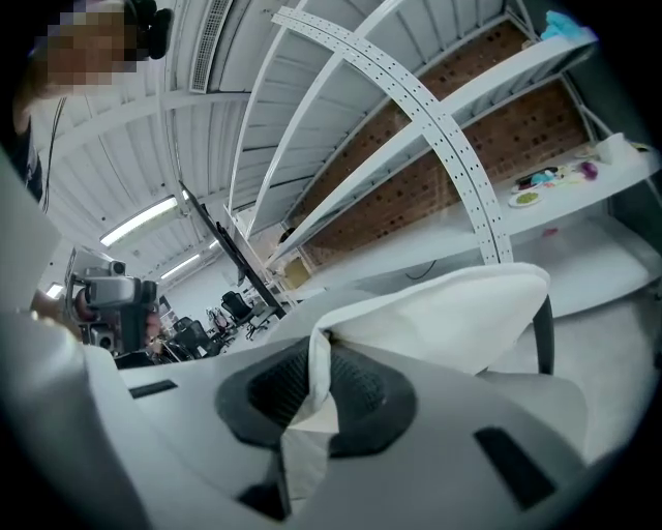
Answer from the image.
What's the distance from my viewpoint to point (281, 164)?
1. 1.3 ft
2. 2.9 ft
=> 2. 2.9 ft
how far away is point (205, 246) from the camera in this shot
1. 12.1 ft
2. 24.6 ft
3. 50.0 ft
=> 1. 12.1 ft
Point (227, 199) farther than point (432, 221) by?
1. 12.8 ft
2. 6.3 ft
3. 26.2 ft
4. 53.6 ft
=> 2. 6.3 ft
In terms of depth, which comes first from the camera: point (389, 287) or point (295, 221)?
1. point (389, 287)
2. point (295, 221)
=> 1. point (389, 287)
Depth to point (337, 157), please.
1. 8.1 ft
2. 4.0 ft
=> 2. 4.0 ft
